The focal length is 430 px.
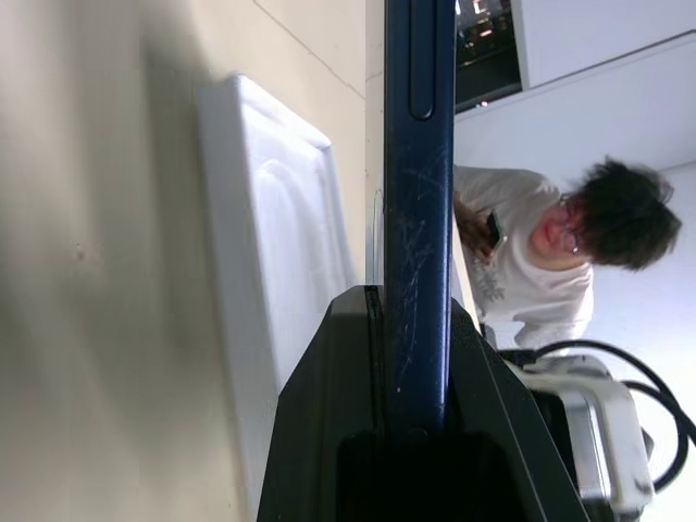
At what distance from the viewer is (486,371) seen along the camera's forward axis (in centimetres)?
6.9

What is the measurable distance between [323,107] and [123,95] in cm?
17.6

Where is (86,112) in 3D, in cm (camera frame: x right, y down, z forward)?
(-8.2, -4.7, 13.3)

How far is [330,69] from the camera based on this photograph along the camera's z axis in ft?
1.101

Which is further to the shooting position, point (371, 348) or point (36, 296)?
point (36, 296)

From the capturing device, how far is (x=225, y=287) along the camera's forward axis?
6.75 inches

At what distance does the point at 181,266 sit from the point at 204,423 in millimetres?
55

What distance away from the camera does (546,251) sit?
3.199 ft

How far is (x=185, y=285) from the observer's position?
15.3 cm

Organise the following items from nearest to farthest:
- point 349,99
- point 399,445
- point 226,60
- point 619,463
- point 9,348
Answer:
1. point 399,445
2. point 9,348
3. point 619,463
4. point 226,60
5. point 349,99

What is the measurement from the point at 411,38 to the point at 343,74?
32.2cm

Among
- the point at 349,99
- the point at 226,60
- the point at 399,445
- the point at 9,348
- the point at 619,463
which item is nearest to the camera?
the point at 399,445

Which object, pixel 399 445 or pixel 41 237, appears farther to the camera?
pixel 41 237

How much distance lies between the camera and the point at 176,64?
17.4 cm

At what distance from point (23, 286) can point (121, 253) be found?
0.100 feet

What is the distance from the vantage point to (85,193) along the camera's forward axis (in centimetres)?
12.6

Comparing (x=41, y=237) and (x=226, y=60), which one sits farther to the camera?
(x=226, y=60)

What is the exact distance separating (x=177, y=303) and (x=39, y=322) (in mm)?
45

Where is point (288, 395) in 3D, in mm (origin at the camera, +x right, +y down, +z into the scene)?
(-9, 21, 68)

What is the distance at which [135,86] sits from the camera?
15.3 cm

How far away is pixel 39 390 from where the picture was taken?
0.103 m

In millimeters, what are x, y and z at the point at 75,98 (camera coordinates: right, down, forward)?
(-84, -51, 130)

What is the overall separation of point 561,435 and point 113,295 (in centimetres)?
16.7
